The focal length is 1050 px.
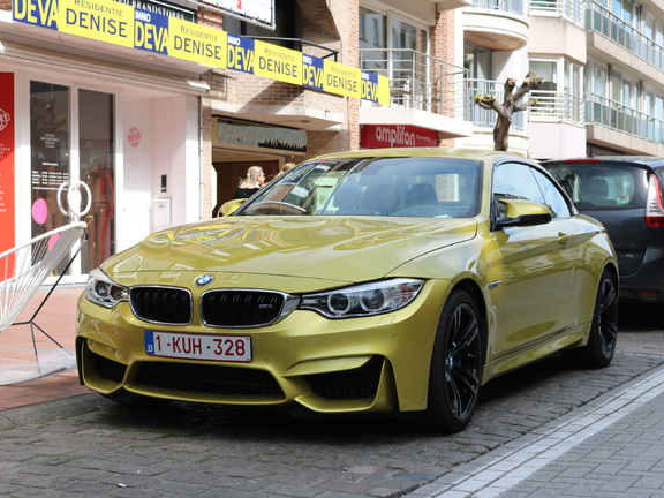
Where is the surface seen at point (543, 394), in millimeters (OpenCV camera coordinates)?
(1330, 917, 6615)

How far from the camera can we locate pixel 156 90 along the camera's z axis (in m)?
16.6

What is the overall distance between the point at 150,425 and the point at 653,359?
15.1 ft

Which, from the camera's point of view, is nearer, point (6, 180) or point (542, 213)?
point (542, 213)

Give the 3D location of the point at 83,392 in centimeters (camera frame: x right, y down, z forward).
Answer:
(-148, 85, 628)

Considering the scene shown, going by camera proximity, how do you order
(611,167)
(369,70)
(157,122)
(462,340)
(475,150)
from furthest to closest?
(369,70) > (157,122) > (611,167) > (475,150) > (462,340)

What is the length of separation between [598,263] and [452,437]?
2.82 metres

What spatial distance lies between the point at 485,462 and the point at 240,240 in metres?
1.68

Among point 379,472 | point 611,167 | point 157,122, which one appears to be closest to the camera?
point 379,472

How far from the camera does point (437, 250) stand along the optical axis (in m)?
5.19

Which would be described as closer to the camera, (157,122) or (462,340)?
(462,340)

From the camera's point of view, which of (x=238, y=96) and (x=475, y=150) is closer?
(x=475, y=150)

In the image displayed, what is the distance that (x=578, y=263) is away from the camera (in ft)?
23.3

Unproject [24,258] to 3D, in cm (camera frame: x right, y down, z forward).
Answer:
(-199, 6, 683)

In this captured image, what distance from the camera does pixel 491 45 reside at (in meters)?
31.9

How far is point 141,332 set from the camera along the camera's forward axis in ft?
16.3

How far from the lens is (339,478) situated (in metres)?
4.36

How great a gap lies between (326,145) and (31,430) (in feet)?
56.9

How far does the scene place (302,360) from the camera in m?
4.70

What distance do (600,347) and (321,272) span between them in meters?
3.48

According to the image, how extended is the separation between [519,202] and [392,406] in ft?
5.82

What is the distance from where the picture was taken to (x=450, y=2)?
86.7 ft

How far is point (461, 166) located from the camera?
635cm
